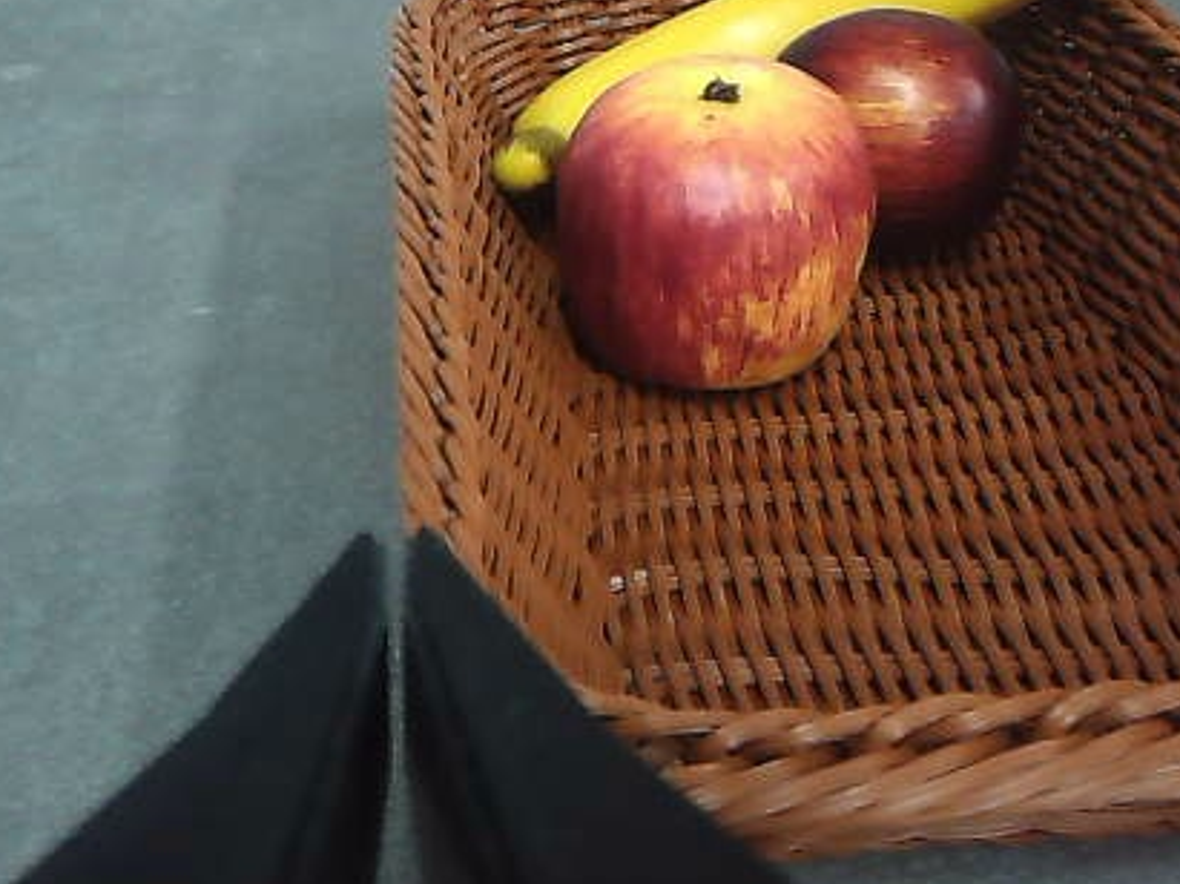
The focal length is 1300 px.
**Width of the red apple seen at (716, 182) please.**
approximately 6.6 centimeters

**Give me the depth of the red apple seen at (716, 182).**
approximately 26.7 centimeters

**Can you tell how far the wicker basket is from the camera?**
approximately 25.2 centimeters

